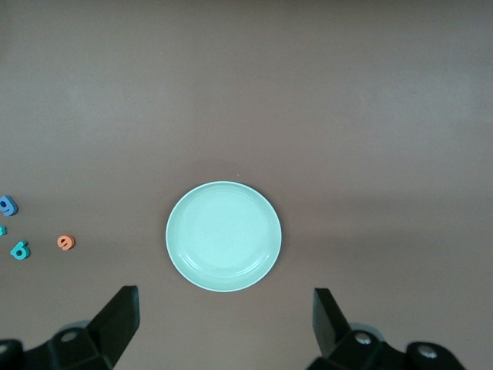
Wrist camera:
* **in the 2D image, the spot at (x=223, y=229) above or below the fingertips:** Above.
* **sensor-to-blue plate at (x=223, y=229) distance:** 53.2 cm.
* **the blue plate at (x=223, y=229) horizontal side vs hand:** Left.
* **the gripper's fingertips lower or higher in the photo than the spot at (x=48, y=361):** Higher.
